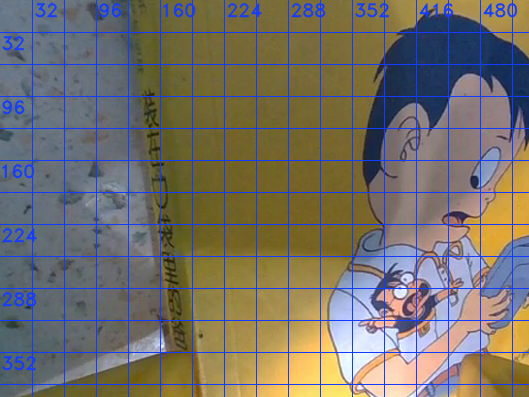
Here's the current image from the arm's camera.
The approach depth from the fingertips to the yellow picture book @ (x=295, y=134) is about 1.8 centimetres.
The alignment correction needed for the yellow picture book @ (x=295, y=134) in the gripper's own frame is 0.6 centimetres to the left and 4.4 centimetres up.
